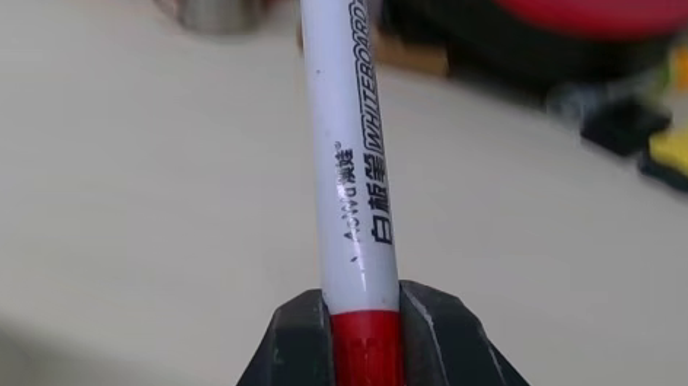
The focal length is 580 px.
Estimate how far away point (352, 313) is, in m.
0.093
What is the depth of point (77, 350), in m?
0.220
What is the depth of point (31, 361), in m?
0.213
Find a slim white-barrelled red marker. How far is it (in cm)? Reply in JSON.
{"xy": [353, 207], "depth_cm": 9.9}
